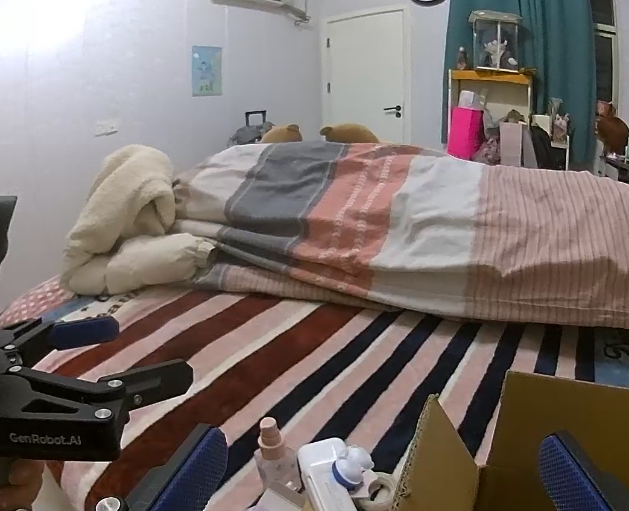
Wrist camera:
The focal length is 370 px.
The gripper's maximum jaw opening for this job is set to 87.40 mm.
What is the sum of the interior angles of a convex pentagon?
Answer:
The interior angles of a convex pentagon sum to 540 degrees.
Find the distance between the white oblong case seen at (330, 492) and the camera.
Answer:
278 mm.
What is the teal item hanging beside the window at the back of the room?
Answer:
A curtain
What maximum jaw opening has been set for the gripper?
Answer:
87.40 mm
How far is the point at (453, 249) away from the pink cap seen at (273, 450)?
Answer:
416 mm.
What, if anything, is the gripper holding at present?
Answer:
The gripper does not appear to be holding anything.
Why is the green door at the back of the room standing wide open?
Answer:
The door at the back of the room is white, not green, and it appears to be closed.
